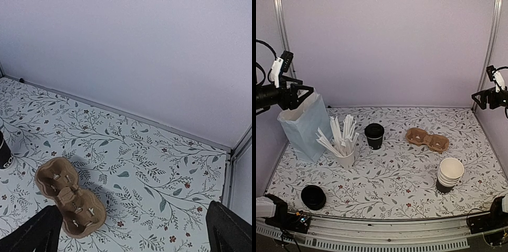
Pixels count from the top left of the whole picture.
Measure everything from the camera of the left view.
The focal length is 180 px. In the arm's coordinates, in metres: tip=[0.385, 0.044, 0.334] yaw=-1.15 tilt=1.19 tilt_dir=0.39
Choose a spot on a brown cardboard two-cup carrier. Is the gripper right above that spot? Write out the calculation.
Brown cardboard two-cup carrier: at (69, 197)
Where the gripper would land: (124, 249)
Error right in the image ≈ -0.125 m
Error up in the image ≈ 0.107 m
Image right, in the arm's axes = (cos(yaw), sin(yaw)) = (cos(-1.15), sin(-1.15)) = (0.408, -0.913)
Image up, in the arm's axes = (-sin(yaw), cos(yaw)) = (0.913, 0.408)
Move = error right × image right + error up × image up = -0.125 × (0.408, -0.913) + 0.107 × (0.913, 0.408) = (0.047, 0.158) m
New position = tip + move = (0.385, 0.044) + (0.047, 0.158) = (0.432, 0.202) m
Distance to move = √(0.047² + 0.158²) = 0.165 m
Lined up (within 0.02 m)? 0.165 ≥ 0.02, so no
